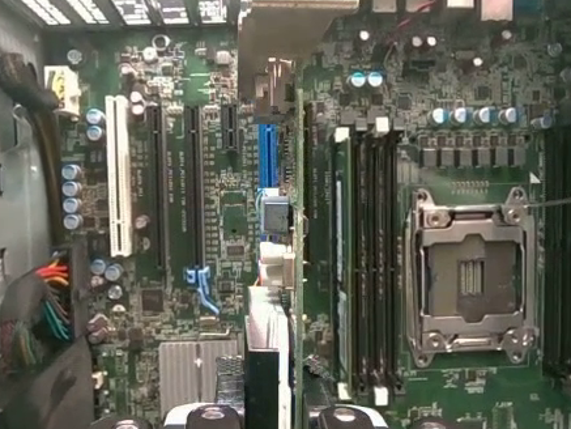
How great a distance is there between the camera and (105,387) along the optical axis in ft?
0.936

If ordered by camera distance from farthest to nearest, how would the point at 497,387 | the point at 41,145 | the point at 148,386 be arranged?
the point at 497,387 > the point at 148,386 > the point at 41,145

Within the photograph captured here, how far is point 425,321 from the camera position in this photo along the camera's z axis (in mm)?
299

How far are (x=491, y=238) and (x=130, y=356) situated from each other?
0.709 feet

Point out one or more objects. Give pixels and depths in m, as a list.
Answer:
- gpu (264, 419): 0.117 m

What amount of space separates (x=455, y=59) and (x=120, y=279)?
0.226 m

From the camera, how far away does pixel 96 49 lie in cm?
27.6

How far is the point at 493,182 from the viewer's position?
30.3 centimetres

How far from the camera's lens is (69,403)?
229mm

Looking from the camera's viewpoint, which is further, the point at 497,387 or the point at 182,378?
the point at 497,387

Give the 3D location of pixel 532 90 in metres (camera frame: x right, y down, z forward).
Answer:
(0.140, -0.070, 0.303)

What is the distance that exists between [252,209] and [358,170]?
6.3 centimetres

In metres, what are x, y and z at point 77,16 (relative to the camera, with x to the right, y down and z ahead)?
(-0.105, -0.100, 0.251)

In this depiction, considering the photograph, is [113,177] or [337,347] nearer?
[113,177]

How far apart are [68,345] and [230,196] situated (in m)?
0.114

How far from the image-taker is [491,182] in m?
0.303

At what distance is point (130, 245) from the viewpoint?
10.80 inches

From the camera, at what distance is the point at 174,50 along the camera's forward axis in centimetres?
28.2
